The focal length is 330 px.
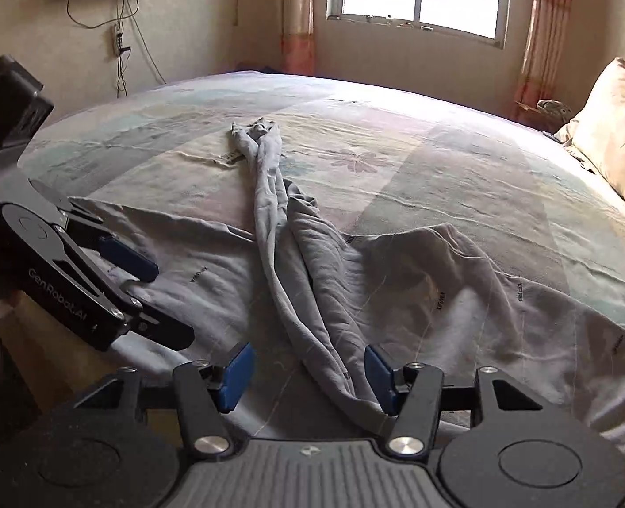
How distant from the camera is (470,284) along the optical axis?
25.6 cm

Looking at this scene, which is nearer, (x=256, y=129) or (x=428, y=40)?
(x=256, y=129)

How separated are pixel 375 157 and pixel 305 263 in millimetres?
307

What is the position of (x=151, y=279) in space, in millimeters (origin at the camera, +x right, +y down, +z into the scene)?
(-131, 19, 246)

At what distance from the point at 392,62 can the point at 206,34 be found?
137.9cm

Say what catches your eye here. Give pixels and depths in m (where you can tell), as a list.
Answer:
- trousers [321,323]: 0.221 m
- window [423,1]

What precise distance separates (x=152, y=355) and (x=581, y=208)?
677mm

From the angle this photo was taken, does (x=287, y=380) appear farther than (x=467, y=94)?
No

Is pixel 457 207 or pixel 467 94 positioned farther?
pixel 467 94

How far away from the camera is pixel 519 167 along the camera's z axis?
22.66 inches

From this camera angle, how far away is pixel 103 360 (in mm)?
186

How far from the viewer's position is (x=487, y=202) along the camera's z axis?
1.361 ft

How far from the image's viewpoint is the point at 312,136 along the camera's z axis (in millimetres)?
587

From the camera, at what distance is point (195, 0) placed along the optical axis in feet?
5.630

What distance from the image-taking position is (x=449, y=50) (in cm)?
190.0

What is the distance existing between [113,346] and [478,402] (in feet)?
0.713

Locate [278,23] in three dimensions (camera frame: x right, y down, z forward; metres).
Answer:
(-0.268, -1.878, 2.214)

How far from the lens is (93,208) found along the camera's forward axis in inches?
13.24
